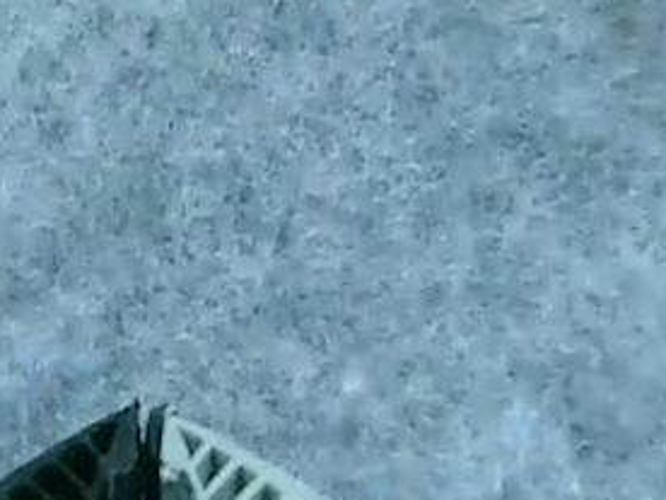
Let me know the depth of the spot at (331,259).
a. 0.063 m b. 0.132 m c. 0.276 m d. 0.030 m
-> b. 0.132 m
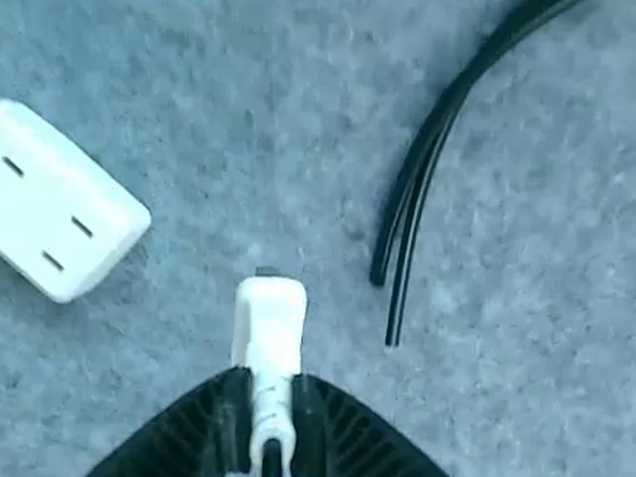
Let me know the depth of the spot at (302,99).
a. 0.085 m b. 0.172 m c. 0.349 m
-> b. 0.172 m
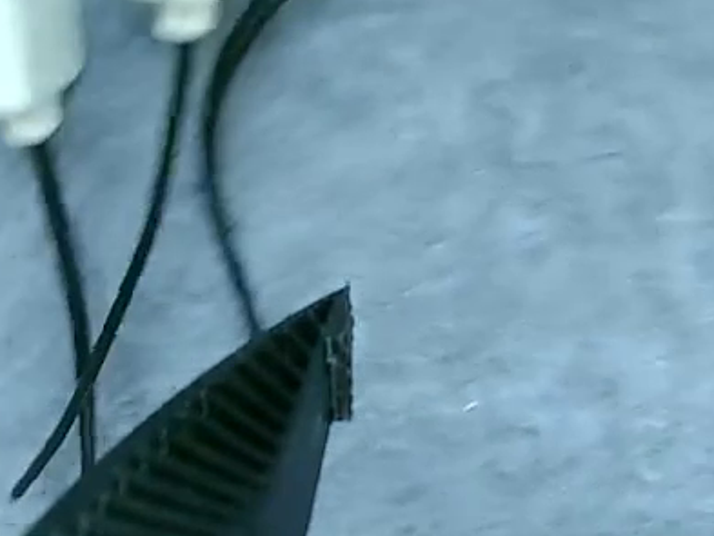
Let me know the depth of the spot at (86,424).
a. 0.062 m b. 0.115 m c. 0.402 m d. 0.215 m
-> d. 0.215 m
